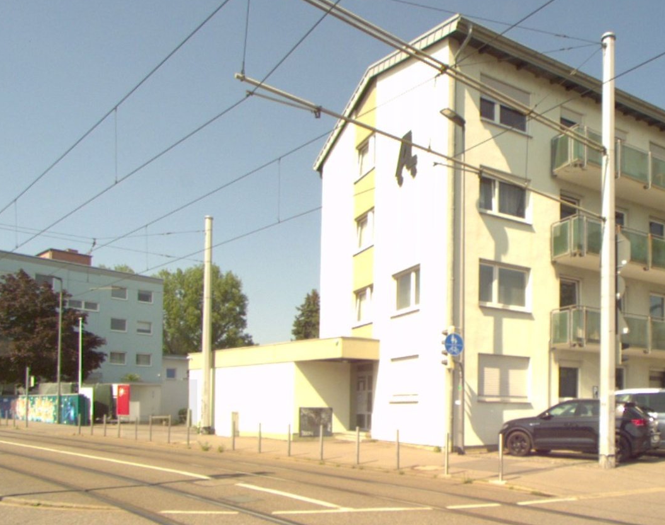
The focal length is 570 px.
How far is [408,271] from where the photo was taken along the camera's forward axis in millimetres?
18240

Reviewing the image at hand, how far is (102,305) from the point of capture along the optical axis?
63.2 meters

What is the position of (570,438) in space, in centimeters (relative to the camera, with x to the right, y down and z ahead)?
(586, 418, 1285)

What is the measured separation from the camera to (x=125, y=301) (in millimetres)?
64667

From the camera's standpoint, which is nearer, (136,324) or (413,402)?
(413,402)

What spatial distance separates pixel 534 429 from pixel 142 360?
187ft

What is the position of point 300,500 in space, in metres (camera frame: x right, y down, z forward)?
(-0.51, 3.83, 9.17)

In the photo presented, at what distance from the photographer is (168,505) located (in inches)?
363

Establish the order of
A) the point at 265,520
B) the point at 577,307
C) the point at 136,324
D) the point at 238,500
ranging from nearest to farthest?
1. the point at 265,520
2. the point at 238,500
3. the point at 577,307
4. the point at 136,324

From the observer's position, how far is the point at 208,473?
13.3 m

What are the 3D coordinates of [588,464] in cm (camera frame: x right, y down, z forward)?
(647, 492, 1294)

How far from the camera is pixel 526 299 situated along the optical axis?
672 inches

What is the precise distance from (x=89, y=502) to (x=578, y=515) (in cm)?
782

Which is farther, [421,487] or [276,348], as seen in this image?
[276,348]

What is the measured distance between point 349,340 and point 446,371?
7.16 metres

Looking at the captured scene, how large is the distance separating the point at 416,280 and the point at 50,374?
40.4 metres

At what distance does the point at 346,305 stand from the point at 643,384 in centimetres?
1143

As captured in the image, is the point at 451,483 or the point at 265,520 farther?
the point at 451,483

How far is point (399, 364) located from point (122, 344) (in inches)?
2005

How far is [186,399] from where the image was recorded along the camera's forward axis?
27.3 metres

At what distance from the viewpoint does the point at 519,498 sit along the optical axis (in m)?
9.13

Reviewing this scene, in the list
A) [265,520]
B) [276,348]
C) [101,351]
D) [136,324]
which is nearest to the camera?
[265,520]

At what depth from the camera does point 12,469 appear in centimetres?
1447
